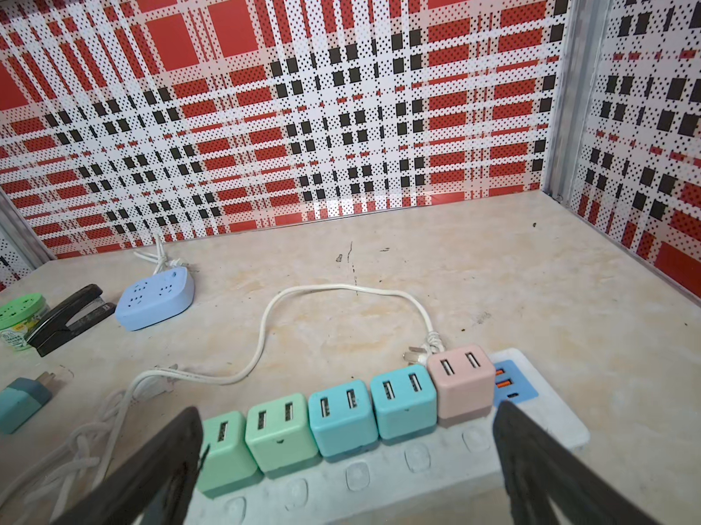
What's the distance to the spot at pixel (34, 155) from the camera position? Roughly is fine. Maybe 614 millimetres.
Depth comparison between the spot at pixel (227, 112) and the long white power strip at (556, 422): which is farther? The spot at pixel (227, 112) is farther.
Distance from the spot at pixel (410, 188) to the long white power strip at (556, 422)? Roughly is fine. Straight line: 502 millimetres.
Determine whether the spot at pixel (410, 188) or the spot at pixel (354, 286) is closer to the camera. The spot at pixel (354, 286) sits closer.
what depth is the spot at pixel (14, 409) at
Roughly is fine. The depth is 309 millimetres.
